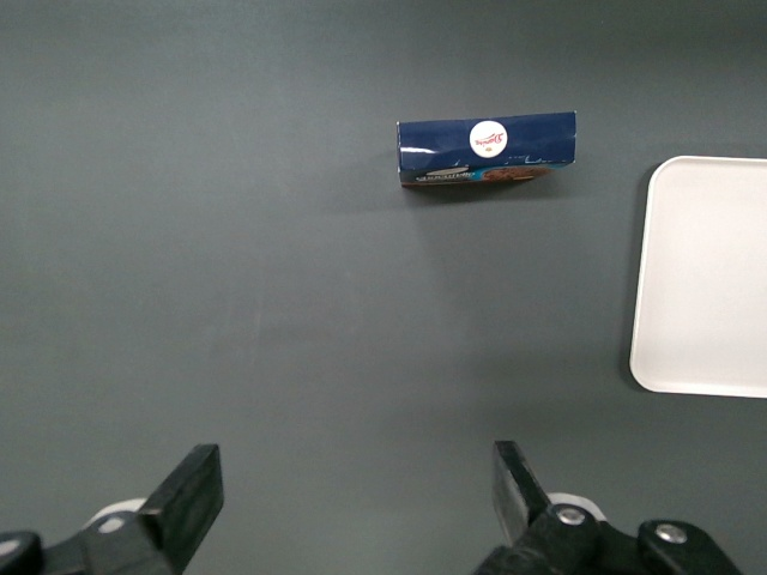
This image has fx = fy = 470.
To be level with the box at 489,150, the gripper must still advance 25.6 centimeters.
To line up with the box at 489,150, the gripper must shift right.
